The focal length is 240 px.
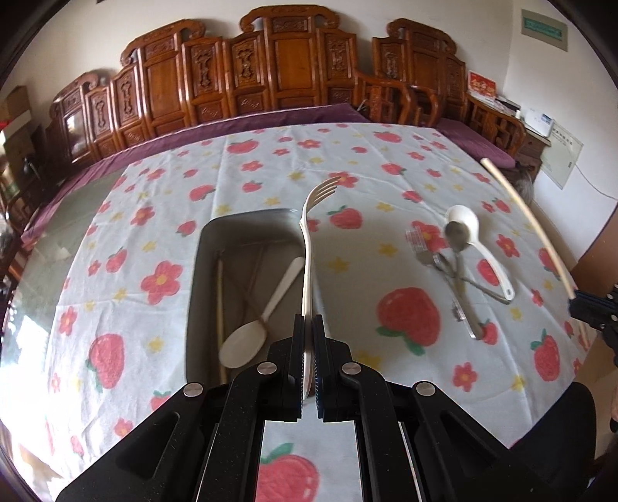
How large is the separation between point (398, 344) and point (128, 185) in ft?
2.158

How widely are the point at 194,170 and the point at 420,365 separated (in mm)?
540

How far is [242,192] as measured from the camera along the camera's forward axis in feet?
1.282

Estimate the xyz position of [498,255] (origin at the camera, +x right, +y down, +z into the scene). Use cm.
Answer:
(31.4, -1.2, 30.2)

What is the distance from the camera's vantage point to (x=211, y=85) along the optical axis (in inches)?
35.21

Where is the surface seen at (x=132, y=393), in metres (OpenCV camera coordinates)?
(-0.200, 0.148, 0.183)

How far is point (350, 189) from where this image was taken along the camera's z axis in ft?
1.292

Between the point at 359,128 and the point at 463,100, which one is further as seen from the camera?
the point at 463,100

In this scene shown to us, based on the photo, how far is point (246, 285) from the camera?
0.900 ft

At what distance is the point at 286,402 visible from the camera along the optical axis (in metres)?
0.069

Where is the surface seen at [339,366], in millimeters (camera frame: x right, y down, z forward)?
(12, 39, 83)

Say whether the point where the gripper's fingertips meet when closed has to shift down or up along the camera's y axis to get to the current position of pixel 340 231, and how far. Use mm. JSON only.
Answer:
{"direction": "up", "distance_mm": 79}

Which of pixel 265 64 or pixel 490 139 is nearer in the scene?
pixel 265 64

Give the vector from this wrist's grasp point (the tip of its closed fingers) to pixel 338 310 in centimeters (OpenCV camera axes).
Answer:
(3.2, 1.8, 12.4)

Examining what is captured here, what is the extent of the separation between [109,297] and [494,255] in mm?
605

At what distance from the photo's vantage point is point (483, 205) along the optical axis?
38.3 centimetres

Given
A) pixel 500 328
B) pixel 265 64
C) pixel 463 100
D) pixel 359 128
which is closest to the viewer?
pixel 500 328

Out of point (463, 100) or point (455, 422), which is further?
point (463, 100)

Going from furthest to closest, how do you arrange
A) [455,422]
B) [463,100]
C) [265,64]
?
1. [463,100]
2. [265,64]
3. [455,422]

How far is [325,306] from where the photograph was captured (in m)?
0.258

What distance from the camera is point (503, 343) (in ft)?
0.702

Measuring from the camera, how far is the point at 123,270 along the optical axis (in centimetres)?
28.8

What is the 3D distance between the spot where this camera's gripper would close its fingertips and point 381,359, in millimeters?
131

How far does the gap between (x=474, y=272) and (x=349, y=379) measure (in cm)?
30.6

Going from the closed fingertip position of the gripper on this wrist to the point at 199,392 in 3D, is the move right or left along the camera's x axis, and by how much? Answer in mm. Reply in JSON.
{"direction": "left", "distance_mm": 36}

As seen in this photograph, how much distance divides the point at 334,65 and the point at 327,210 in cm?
113.0

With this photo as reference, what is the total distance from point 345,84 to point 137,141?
1.204 meters
